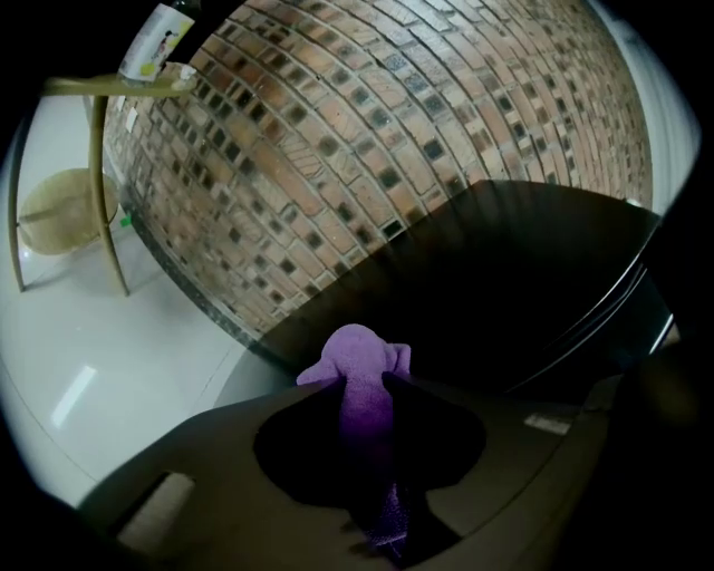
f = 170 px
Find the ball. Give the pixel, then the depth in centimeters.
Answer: ball not visible
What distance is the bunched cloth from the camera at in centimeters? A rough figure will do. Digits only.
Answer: 10
